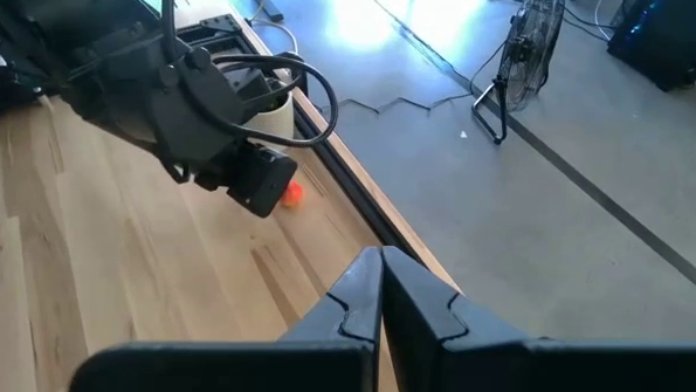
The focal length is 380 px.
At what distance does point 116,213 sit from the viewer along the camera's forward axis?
46.1 cm

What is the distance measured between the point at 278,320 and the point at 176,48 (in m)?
0.277

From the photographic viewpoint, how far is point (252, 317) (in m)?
0.394

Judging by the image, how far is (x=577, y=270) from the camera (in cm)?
143.5

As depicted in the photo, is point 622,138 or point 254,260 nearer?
point 254,260

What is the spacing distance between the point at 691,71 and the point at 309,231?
2.654 m

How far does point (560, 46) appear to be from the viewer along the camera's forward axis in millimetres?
2404

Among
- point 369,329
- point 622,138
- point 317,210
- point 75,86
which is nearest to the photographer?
point 369,329

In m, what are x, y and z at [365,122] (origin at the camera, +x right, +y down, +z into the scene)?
(0.088, -0.365, 1.876)

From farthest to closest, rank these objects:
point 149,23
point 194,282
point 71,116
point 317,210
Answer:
point 71,116, point 317,210, point 194,282, point 149,23

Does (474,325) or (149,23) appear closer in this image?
(474,325)

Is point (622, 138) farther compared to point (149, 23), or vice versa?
point (622, 138)

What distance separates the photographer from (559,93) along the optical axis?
2.108 m

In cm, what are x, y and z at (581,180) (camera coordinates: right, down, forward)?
(107.1, -7.0, 171.5)

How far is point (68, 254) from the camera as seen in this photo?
425 mm

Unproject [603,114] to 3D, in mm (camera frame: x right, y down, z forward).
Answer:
(1374, -441, 2014)

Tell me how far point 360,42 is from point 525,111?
104.4 centimetres

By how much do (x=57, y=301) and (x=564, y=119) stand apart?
219.8 centimetres

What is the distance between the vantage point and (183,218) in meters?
0.462

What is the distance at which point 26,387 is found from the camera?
34.3 cm

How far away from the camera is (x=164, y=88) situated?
224 millimetres

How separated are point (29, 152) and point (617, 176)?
2097 mm

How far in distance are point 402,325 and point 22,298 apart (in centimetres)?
47.7
